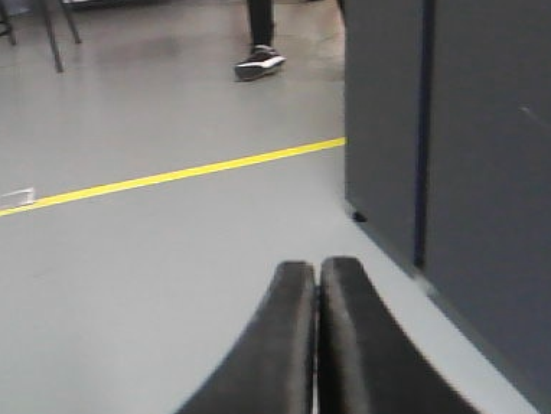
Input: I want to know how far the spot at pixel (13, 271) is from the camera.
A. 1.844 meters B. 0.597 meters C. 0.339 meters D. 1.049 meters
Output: A
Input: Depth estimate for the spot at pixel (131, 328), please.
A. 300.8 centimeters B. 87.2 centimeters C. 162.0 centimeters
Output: C
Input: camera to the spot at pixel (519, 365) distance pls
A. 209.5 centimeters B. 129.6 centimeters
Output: B
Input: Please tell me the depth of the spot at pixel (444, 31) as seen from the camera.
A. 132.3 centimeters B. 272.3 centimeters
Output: A
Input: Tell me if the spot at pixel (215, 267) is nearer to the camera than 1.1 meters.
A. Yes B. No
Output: B
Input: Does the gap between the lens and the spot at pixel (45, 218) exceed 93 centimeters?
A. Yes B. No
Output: A
